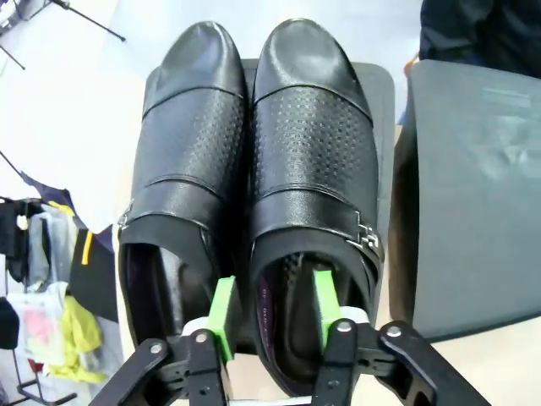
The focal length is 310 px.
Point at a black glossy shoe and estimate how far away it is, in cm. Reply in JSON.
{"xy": [314, 175], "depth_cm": 16.4}
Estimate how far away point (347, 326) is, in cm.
10.3
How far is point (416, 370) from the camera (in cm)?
8.3
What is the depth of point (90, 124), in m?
1.377
